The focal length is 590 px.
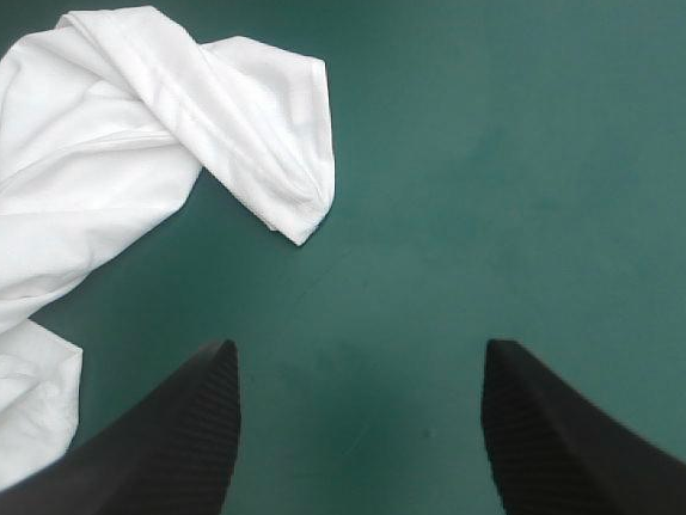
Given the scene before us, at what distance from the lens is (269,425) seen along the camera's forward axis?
1.083 feet

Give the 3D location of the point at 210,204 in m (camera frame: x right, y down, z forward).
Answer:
(-0.080, -0.032, 0.359)

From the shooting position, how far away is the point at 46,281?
1.121 feet

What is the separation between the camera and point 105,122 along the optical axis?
0.35 meters

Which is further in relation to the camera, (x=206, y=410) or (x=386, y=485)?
(x=386, y=485)

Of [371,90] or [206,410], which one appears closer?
[206,410]

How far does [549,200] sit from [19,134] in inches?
12.50

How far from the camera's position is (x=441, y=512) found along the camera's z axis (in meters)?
0.32

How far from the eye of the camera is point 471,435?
32.8cm

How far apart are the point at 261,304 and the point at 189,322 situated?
0.137ft

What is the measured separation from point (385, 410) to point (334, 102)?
0.19 meters

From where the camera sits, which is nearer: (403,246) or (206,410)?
(206,410)

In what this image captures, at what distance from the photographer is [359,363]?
337 mm

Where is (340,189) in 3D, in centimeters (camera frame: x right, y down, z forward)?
(-0.2, -4.2, 36.0)

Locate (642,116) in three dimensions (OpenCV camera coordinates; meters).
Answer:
(0.188, -0.089, 0.368)

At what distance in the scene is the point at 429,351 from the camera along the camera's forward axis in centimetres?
33.8

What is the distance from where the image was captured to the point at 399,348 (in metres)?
0.34

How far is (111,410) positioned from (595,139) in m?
0.33

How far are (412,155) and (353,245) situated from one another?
0.07 meters

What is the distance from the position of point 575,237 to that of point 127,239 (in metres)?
0.26

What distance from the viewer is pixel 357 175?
0.36m
